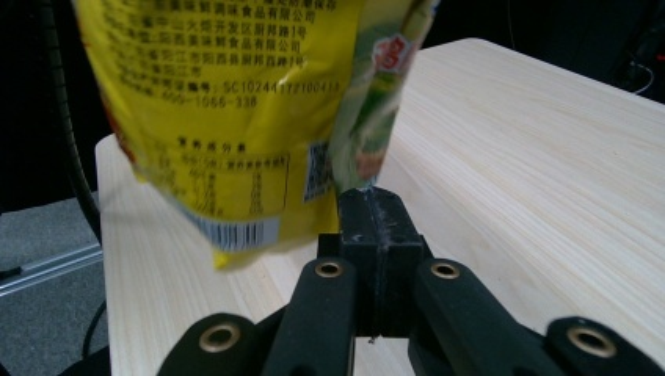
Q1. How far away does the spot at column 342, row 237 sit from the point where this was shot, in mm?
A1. Looks like 80mm.

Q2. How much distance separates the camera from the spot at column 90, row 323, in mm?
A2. Approximately 913mm.

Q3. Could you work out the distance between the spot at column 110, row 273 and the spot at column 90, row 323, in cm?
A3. Looks like 87.9cm.

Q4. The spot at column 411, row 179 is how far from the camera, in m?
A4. 0.317m, roughly.

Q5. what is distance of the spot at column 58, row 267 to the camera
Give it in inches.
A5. I'd say 41.0in.

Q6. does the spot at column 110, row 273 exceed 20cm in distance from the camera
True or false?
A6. true

